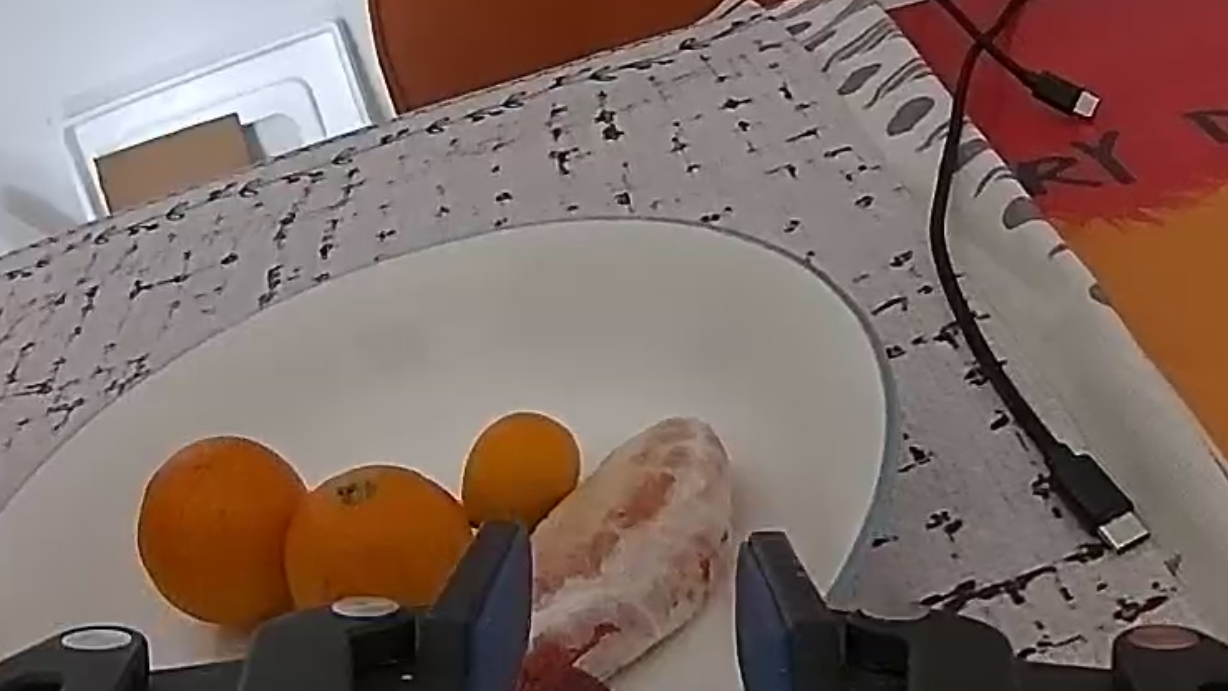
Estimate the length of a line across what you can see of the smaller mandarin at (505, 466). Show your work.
Physical span ≈ 2.5 cm
Opposite edges: (463, 462), (580, 475)
Span in the image = sqrt((580 - 463)^2 + (475 - 462)^2) = 118 px
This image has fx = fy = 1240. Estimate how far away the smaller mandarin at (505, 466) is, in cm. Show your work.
Distance = focal length * physical span / span in the image = 1240 * 2.5 / 118 = 26.3 cm
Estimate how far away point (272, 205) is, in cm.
50.4
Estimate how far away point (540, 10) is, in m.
0.75
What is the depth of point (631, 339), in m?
0.29
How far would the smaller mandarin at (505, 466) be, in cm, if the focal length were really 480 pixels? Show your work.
Distance = focal length * physical span / span in the image = 480 * 2.5 / 118 = 10.2 cm
